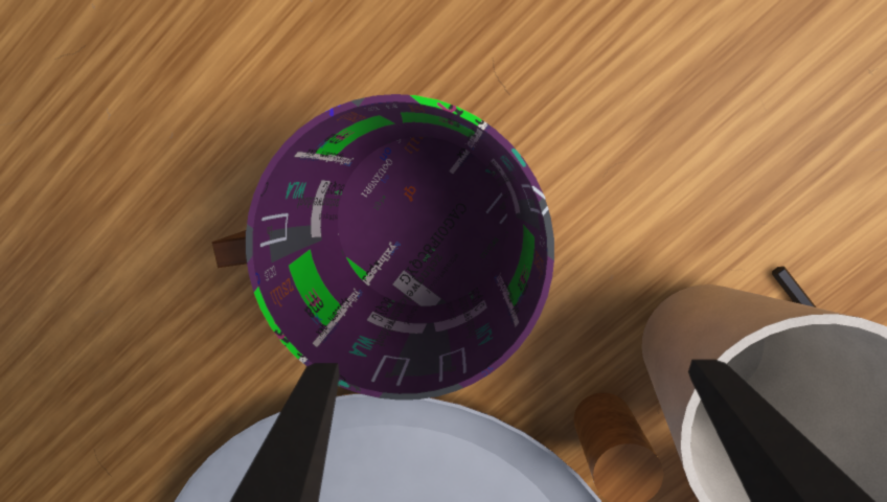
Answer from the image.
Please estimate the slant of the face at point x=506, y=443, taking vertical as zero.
about 64 deg
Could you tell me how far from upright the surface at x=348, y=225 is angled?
about 90 deg
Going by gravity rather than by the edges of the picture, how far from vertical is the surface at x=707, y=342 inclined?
about 8 deg
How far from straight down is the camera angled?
about 11 deg
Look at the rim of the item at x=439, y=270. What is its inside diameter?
about 9.6 centimetres
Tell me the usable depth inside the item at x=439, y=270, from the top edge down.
about 7.5 centimetres
